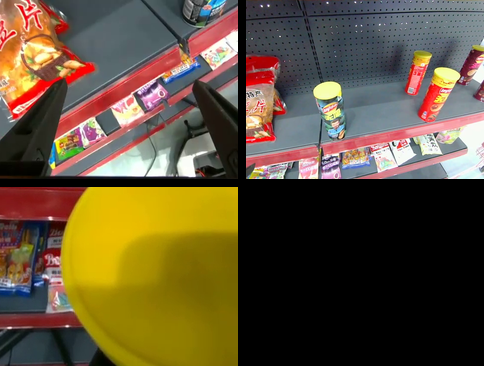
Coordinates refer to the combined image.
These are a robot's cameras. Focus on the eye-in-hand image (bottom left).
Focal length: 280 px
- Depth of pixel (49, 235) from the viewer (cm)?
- Around 80.0 cm.
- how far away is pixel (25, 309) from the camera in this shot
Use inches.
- That's 28.2 in.
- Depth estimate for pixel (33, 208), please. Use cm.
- 34.9 cm from the camera.
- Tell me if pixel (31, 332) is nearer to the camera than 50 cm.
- nope
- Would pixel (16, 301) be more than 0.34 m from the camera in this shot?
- yep
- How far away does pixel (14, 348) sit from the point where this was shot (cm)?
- Depth: 109.1 cm.
